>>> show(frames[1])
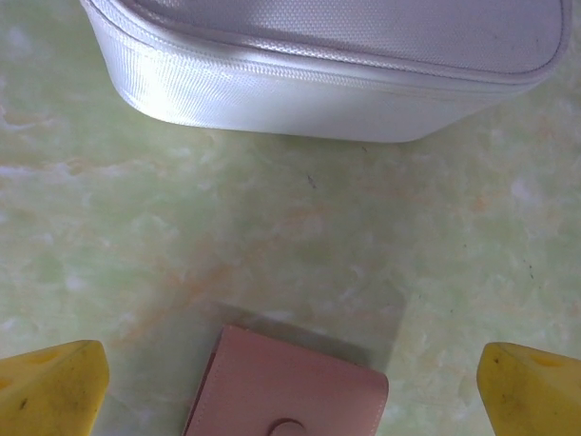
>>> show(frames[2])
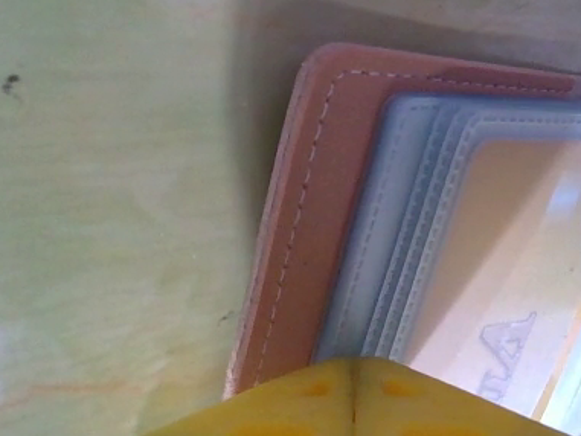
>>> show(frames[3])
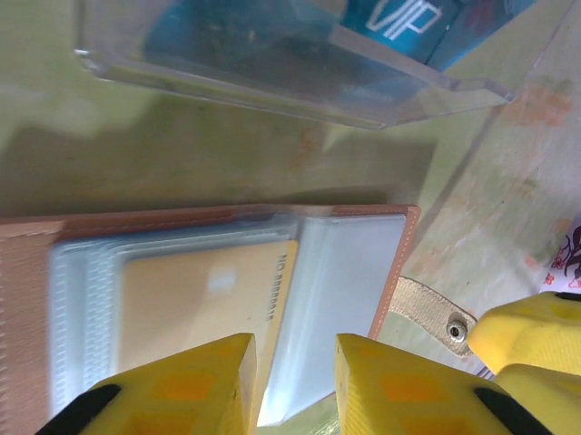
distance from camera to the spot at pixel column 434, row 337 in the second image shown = 9.8 cm
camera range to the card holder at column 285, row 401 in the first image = 20.4 cm
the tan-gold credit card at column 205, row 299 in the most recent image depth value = 10.0 cm
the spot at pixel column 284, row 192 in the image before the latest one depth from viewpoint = 7.6 cm
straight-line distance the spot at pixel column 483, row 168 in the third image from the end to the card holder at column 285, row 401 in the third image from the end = 21.7 cm
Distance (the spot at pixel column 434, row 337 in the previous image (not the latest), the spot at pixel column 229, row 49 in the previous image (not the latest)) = 5.7 cm
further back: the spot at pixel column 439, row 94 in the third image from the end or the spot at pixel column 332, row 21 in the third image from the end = the spot at pixel column 439, row 94 in the third image from the end
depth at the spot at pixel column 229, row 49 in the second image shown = 6.8 cm
